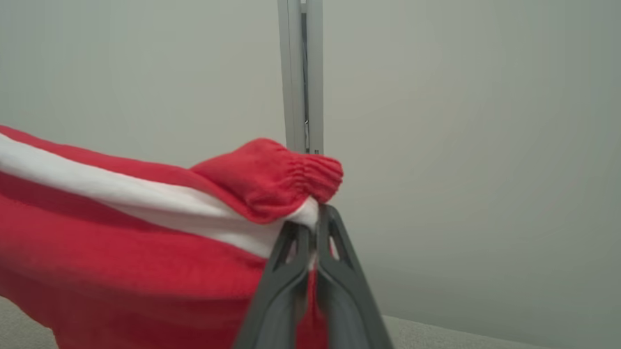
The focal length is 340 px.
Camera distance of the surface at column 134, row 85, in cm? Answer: 74.0 cm.
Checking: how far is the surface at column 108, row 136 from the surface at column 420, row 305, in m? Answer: 0.800 m.
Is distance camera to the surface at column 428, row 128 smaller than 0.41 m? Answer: No.
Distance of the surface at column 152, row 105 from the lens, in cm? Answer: 74.4 cm.
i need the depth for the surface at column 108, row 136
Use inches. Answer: 32.0 in.
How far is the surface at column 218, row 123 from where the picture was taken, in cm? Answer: 71.0 cm.
